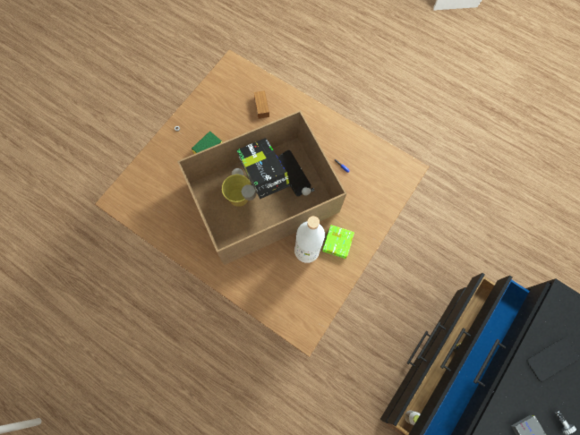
Question: So how far away from us is the phone at pixel (294, 173) in this picture? A rough figure will do.
Answer: Measured from the camera, the phone at pixel (294, 173) is 1.5m away.

Question: Estimate depth: the cup at pixel (234, 189). A rough figure will do.
Answer: Along the camera's viewing axis, the cup at pixel (234, 189) is 1.5m out.

Question: Estimate the real-world distance between the spot at pixel (226, 236) and the bottle at pixel (309, 240). A rough figure will do.
Answer: A string stretched from the spot at pixel (226, 236) to the bottle at pixel (309, 240) would measure 0.3m.

